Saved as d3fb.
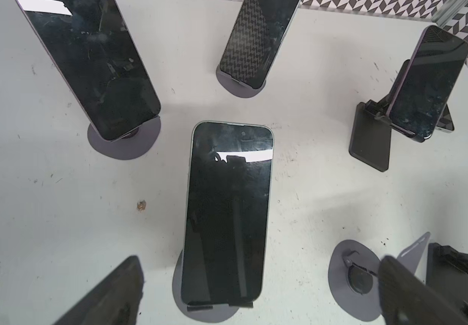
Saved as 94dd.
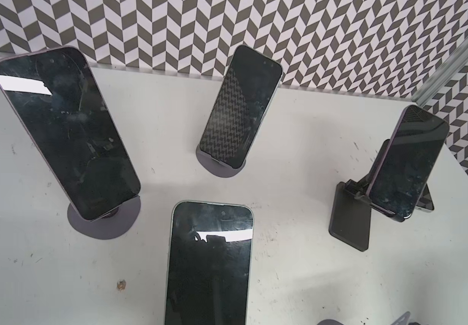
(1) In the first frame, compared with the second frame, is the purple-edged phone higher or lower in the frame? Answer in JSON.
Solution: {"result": "higher"}
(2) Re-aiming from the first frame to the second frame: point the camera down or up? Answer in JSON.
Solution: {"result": "up"}
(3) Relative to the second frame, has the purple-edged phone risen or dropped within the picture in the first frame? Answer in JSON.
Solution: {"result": "risen"}
